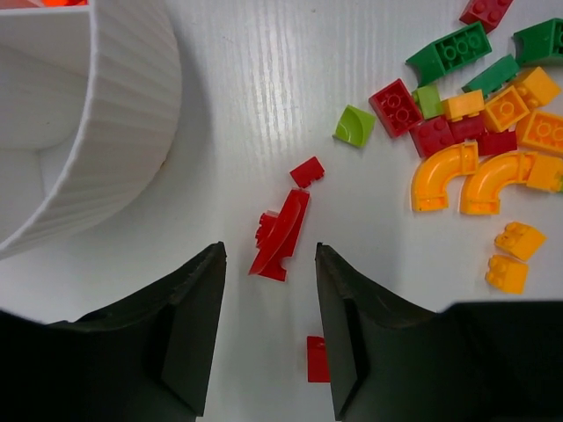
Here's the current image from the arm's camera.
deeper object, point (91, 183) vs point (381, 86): point (381, 86)
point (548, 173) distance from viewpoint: 16 cm
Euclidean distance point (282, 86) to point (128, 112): 9 cm
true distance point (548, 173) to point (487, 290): 7 cm
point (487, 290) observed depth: 19 cm
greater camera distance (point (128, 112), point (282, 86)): point (282, 86)
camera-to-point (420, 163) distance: 18 cm
